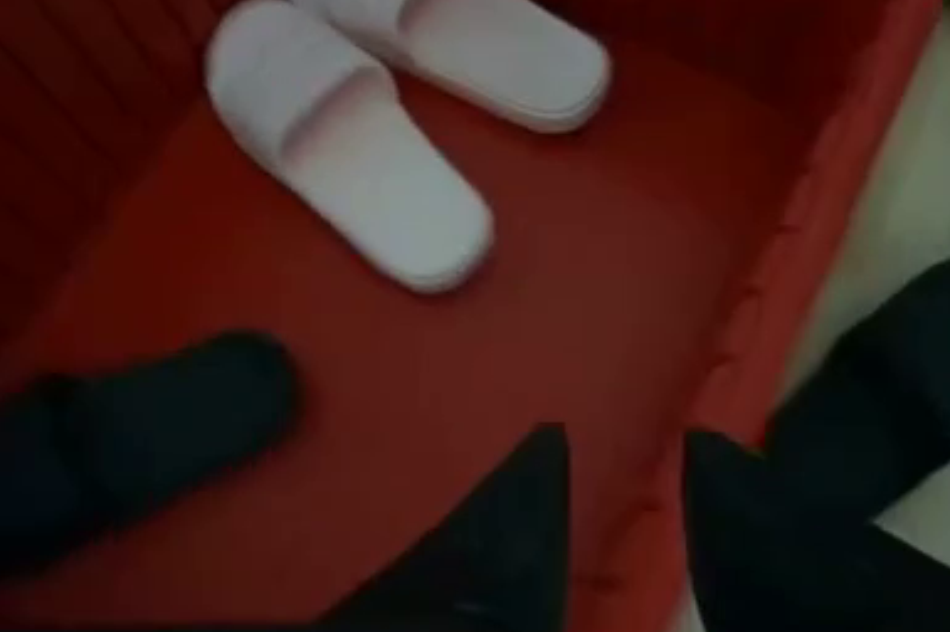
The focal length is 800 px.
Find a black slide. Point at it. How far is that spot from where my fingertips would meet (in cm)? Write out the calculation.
Where the fingertips would meet: pixel (627, 471), depth ~ 11.0 cm
Black slide: pixel (80, 460), depth ~ 45.5 cm
Forward = object depth - fingertip depth = 45.5 - 11.0 = 34.5 cm
Right of the fingertips ~ -28.2 cm
Down from the fingertips ~ 5.5 cm
Straight-line distance = sqrt(forward**2 + right**2 + down**2) = sqrt(34.5**2 + (-28.2)**2 + 5.5**2) = 44.9 cm
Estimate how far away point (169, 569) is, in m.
0.476
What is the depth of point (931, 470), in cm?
47.2
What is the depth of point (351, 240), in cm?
52.0
